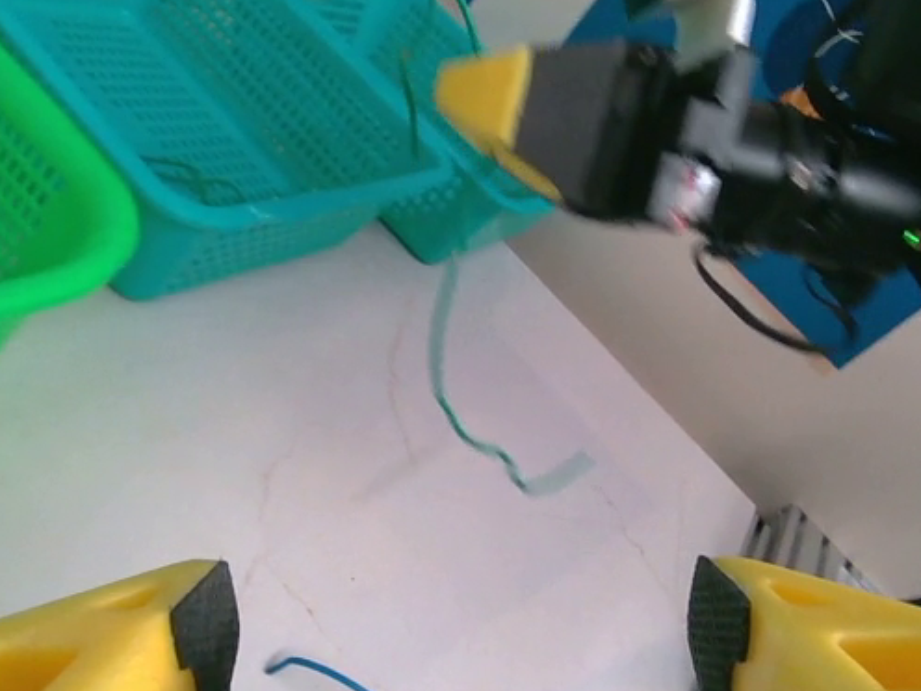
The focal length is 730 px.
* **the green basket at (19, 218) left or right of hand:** left
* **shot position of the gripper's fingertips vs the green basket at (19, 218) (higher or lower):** lower
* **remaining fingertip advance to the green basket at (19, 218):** 25.6 centimeters
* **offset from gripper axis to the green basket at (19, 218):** left by 20.6 centimeters, down by 3.0 centimeters
